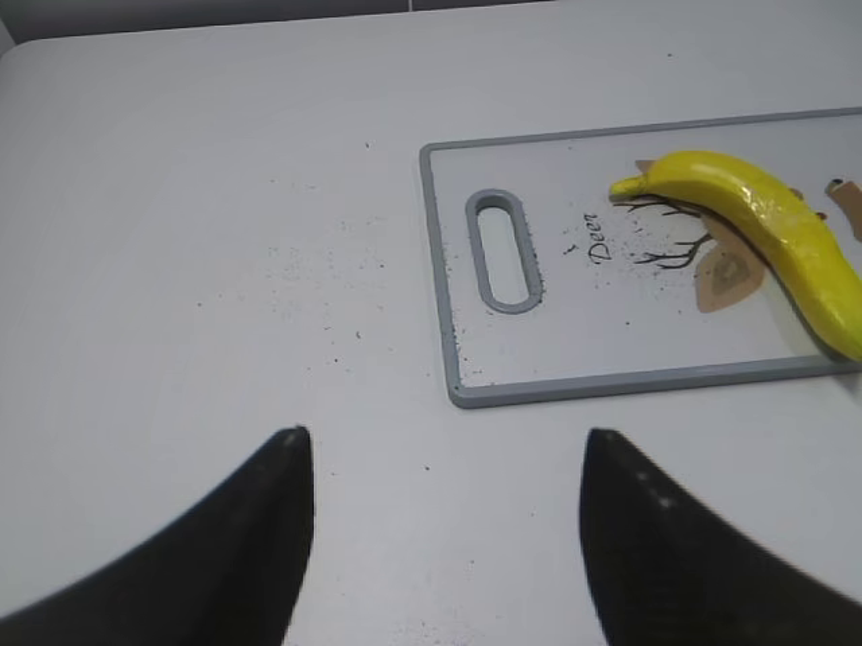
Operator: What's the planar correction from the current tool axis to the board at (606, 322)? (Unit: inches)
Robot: The gripper should go 4.0 inches to the right and 3.2 inches down.
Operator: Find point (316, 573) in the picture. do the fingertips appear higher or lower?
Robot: In the picture, the fingertips appear higher than point (316, 573).
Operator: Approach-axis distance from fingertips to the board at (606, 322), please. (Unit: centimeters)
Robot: 27.7 centimeters along the approach axis.
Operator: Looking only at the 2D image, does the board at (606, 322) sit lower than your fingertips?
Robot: No.
